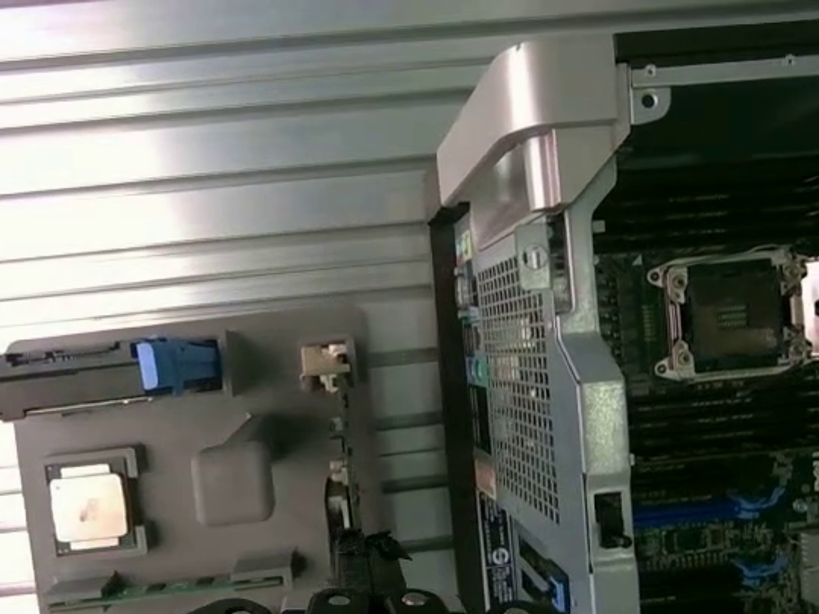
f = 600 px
**Question:** 0.15 m of clearance, enough for the CPU socket at <736, 317>?
[A] Yes [B] No
**Answer:** [A] Yes

